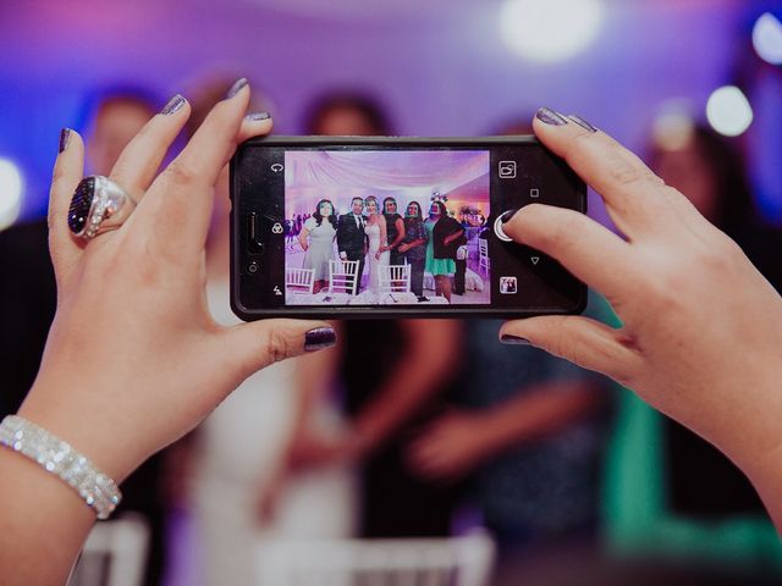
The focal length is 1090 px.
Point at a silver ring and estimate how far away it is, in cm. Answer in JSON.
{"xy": [98, 206], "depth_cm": 43.1}
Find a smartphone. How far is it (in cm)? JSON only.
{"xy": [395, 228], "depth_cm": 49.1}
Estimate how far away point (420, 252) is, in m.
0.490
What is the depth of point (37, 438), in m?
0.386
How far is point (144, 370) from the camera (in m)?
0.413
